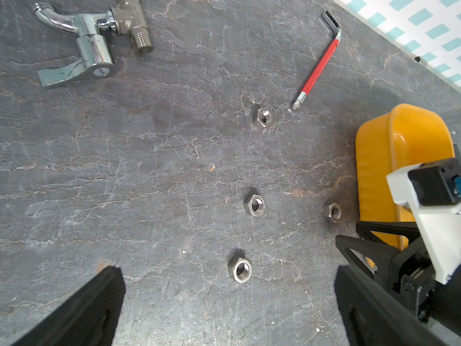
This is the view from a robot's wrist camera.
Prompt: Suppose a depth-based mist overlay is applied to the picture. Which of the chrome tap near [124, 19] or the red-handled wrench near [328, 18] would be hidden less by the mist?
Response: the chrome tap

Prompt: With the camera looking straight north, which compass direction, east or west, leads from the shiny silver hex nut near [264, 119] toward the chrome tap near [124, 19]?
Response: west

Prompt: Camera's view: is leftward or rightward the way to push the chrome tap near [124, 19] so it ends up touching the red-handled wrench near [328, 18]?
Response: rightward

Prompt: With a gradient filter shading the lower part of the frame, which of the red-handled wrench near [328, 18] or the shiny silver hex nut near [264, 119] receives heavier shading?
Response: the shiny silver hex nut

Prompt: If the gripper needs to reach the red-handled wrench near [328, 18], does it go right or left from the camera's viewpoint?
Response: right

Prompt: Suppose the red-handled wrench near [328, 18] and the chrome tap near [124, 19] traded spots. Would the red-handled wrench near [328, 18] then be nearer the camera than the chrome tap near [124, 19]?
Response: yes

